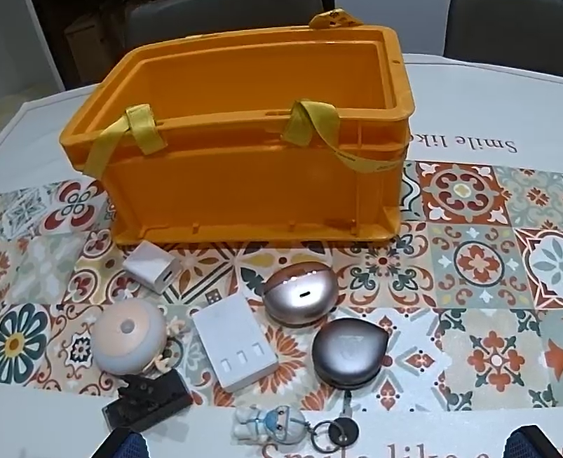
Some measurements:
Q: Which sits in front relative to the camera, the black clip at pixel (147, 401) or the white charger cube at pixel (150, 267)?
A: the black clip
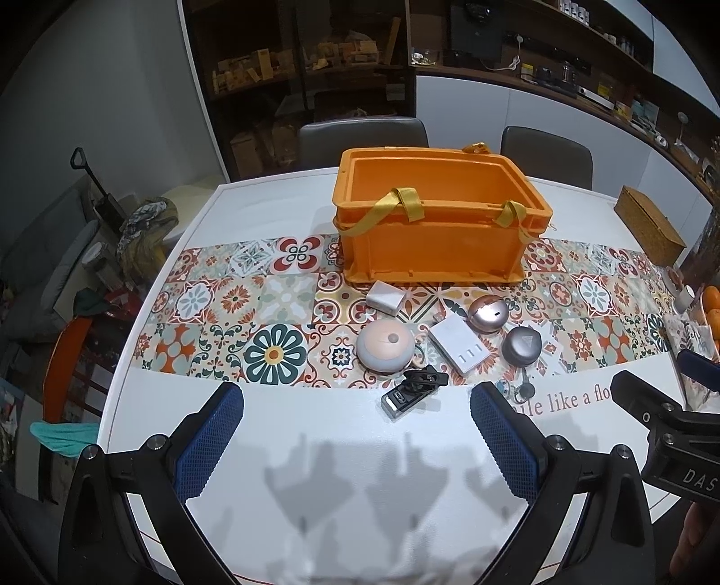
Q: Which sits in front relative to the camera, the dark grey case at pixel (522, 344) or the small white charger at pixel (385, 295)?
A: the dark grey case
